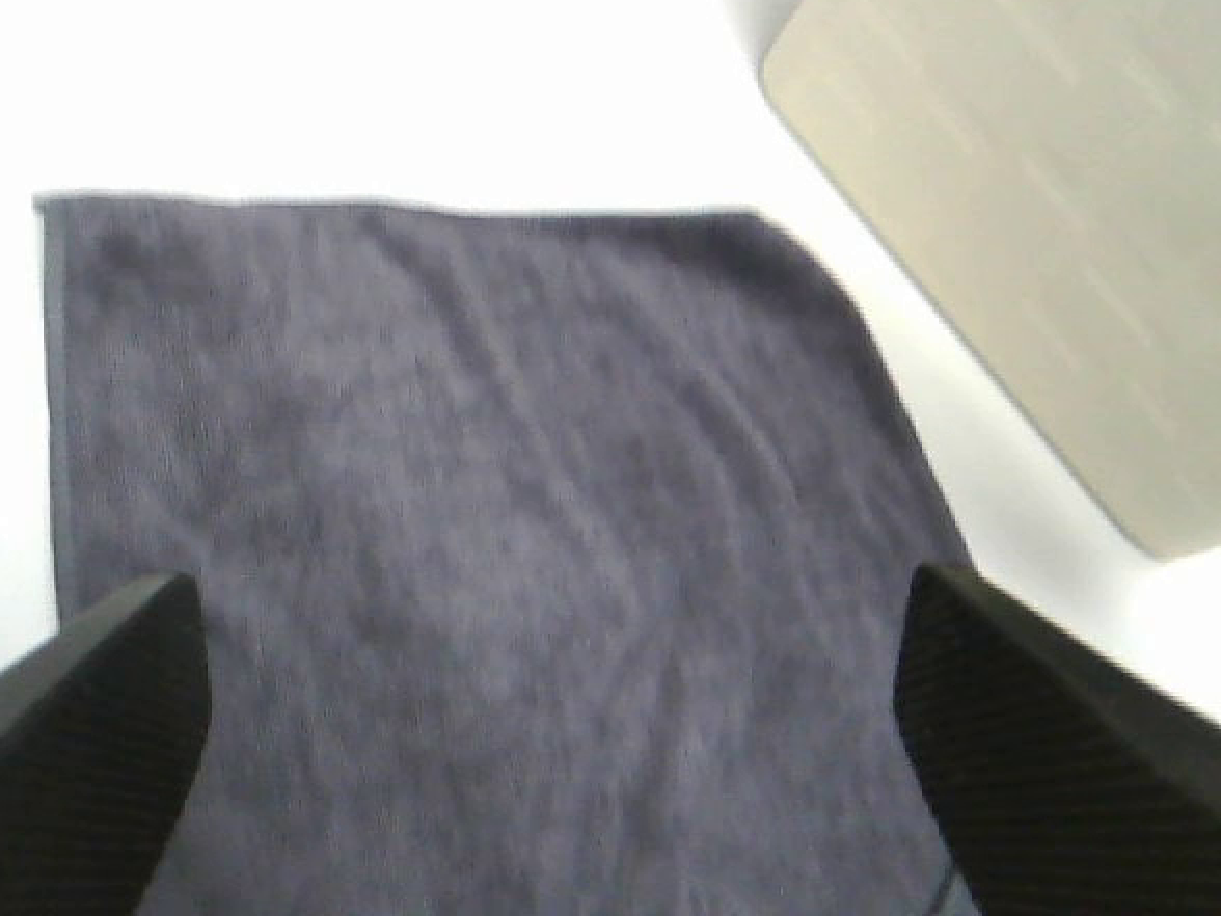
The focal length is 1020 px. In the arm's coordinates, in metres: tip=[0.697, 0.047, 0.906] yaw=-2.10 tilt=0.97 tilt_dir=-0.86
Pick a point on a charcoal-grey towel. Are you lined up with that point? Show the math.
Charcoal-grey towel: pixel (553, 512)
Going straight down, the gripper lands at: (228, 823)
Offset right in the picture ≈ 0.093 m
Offset up in the picture ≈ 0.103 m
Picture right, in the arm's axes = (cos(yaw), sin(yaw)) = (cos(-2.10), sin(-2.10)) = (-0.505, -0.863)
Picture up, in the arm's axes = (-sin(yaw), cos(yaw)) = (0.863, -0.505)
Move = offset right × picture right + offset up × picture up = 0.093 × (-0.505, -0.863) + 0.103 × (0.863, -0.505) = (0.042, -0.132) m
Target = tip + move = (0.697, 0.047) + (0.042, -0.132) = (0.739, -0.085) m
Length of the move = √(0.042² + (-0.132)²) = 0.139 m
Lined up (within 0.02 m)? 0.139 ≥ 0.02, so no
